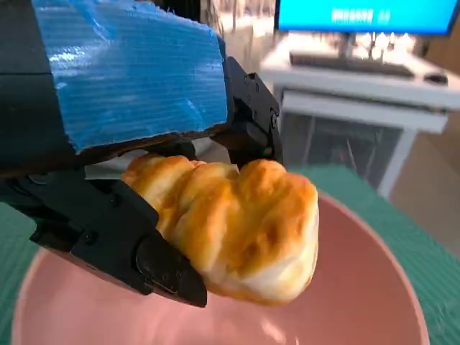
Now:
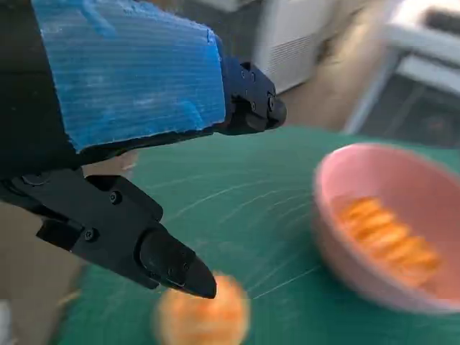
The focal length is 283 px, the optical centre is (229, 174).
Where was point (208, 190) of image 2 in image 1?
out of view
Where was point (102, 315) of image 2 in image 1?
out of view
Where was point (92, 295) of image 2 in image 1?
out of view
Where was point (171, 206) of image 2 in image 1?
out of view
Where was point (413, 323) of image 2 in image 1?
out of view
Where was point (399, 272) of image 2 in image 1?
out of view
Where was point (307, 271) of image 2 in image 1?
out of view
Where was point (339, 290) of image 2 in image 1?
out of view
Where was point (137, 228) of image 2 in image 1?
on the gripper
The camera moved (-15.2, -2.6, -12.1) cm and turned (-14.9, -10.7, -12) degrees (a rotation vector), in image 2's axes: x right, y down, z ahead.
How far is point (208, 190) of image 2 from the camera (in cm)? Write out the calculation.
In image 1: out of view, so can't triangulate
Depth by eye ≈ 38.0 cm
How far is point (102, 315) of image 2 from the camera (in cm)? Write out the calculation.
In image 1: out of view, so can't triangulate
Depth by eye ≈ 25.9 cm
